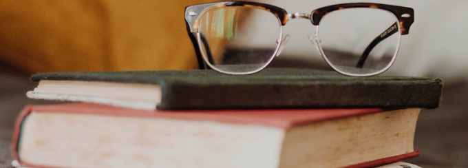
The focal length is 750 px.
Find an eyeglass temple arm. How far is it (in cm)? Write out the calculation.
Position in the image: (376, 43)
Opposite edges: (356, 67), (397, 22)
Span in pixels = √((397 - 356)² + (67 - 22)²) = 61 px
Real span ≈ 4.2 cm
Distance = focal length × real span / span in pixels = 750 × 4.2 / 61 = 51.6 cm
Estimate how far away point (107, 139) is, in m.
0.365
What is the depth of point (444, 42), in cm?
52.6
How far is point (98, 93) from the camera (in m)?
0.379
